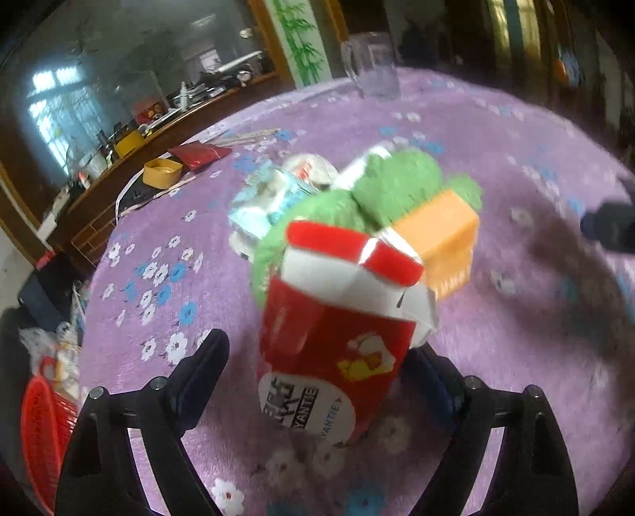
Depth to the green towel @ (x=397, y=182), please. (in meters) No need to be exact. It's about 0.12 m away.
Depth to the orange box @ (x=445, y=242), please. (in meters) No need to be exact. It's about 0.10 m away.
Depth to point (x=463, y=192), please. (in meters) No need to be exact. It's about 0.14 m away.
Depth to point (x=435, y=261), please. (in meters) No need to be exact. It's about 0.11 m away.
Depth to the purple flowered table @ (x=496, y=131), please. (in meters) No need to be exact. It's about 0.24 m away.
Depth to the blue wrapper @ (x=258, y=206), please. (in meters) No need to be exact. It's about 0.16 m away.
